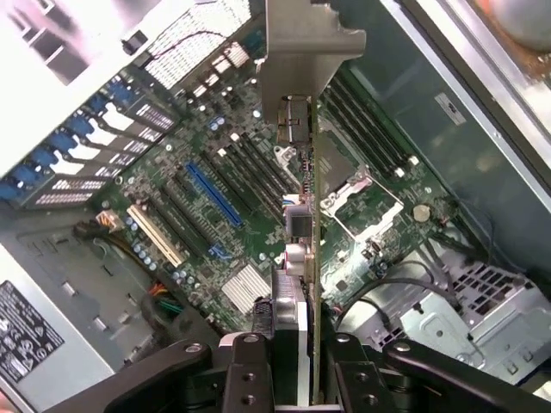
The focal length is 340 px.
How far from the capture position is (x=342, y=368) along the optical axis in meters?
0.088

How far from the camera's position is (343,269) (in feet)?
1.282

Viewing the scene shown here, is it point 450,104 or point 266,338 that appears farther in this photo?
point 450,104

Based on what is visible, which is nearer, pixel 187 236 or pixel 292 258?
pixel 292 258

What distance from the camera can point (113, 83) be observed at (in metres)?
0.259

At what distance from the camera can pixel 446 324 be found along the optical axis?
0.312 meters

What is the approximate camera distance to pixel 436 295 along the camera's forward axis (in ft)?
1.022

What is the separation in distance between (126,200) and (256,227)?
6.02 inches

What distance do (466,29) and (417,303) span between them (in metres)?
0.325

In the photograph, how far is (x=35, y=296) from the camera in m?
0.251

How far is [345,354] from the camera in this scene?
98mm

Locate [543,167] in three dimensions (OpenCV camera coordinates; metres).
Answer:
(0.190, -0.030, 0.237)

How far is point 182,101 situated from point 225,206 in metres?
0.125

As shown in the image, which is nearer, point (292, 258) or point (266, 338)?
point (266, 338)

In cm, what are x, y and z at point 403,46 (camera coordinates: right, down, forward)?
(9.6, -12.3, 25.2)

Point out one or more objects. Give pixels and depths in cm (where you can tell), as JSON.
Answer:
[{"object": "motherboard", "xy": [215, 154], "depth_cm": 38.5}, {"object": "gpu", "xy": [304, 215]}]

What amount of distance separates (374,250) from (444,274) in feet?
0.319

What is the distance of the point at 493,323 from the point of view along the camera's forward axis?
1.024ft
